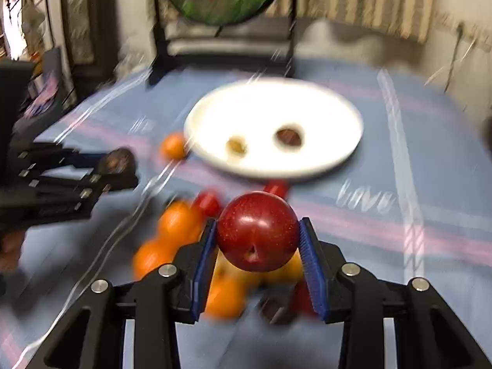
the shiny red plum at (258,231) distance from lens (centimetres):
10.6
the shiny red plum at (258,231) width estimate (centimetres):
4.0
